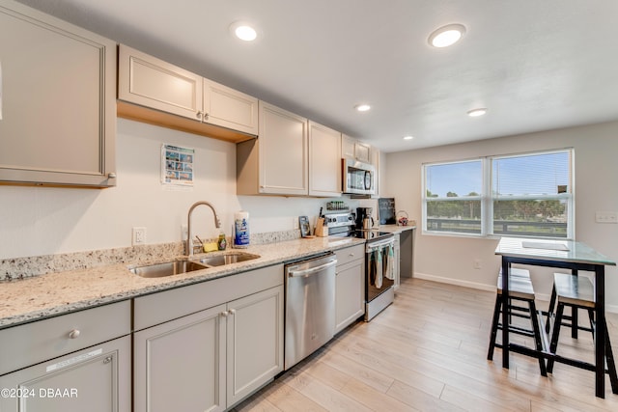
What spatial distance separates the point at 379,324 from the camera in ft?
9.00

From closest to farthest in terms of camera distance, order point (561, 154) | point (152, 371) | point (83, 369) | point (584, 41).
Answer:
point (83, 369) → point (152, 371) → point (584, 41) → point (561, 154)

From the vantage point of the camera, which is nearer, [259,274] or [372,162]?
[259,274]

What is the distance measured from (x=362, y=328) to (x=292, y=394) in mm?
1150

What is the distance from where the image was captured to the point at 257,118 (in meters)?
2.08

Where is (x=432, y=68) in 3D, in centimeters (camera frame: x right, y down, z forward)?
(91, -102, 184)

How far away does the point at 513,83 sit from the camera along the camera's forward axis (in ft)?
6.77

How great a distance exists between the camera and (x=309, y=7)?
1.28 meters

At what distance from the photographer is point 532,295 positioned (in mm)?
2039

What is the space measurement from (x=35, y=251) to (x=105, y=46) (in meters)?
1.16

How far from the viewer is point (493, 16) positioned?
1.33 m

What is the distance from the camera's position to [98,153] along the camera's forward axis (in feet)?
4.30

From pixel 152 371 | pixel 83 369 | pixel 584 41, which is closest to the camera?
pixel 83 369

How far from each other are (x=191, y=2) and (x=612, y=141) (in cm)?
459

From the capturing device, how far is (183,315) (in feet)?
4.24

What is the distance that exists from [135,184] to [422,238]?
4.24 metres

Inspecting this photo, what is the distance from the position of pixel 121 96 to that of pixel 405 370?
2693mm

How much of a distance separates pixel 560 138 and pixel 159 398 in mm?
4920

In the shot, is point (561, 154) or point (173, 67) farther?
point (561, 154)

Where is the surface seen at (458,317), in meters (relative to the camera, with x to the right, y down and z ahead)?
(1.73, 1.30, 2.90)

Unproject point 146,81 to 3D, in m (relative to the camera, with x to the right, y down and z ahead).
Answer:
(-0.95, -0.73, 1.47)

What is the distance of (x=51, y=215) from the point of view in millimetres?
1408

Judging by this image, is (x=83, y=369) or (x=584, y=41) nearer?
(x=83, y=369)
